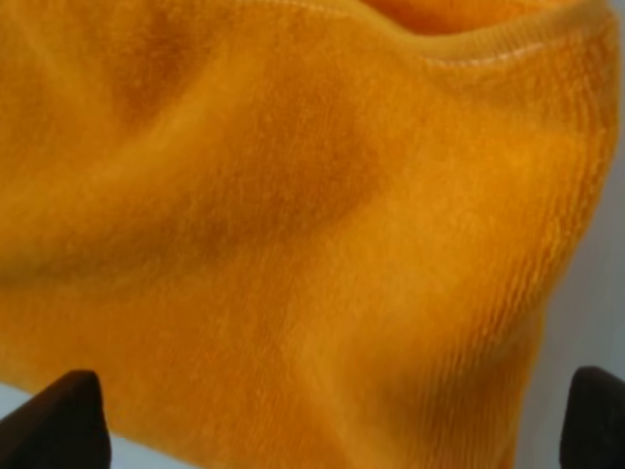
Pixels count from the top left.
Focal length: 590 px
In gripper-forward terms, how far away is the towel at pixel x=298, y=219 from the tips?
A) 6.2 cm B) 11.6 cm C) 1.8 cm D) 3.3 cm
A
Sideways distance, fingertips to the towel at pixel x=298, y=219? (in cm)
left by 0.5 cm
